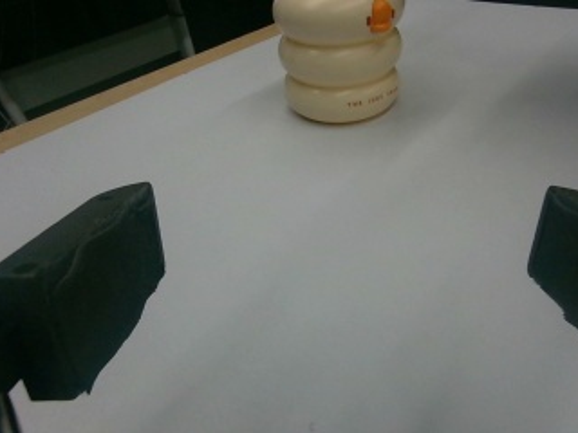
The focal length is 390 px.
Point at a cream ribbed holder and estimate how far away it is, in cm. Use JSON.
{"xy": [340, 46], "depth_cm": 29.2}
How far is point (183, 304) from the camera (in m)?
0.21
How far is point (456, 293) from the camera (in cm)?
19.8
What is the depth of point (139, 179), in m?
0.30
